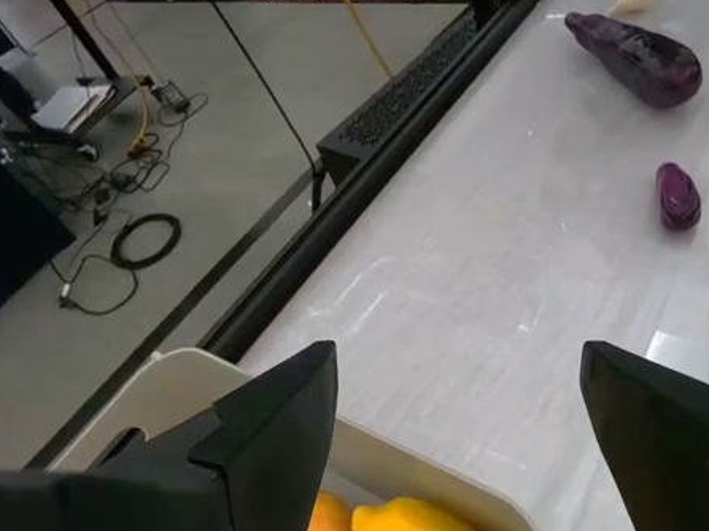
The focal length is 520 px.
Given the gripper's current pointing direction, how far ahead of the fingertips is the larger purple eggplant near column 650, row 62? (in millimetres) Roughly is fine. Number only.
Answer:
314
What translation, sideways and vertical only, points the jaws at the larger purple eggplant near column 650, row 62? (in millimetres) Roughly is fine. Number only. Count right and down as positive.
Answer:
(162, -80)
